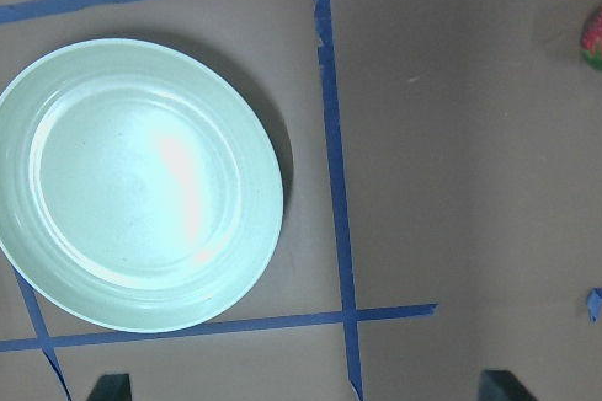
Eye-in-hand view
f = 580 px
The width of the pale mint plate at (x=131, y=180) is 19.6 centimetres.
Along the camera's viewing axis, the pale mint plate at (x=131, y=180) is 38.3 centimetres out.
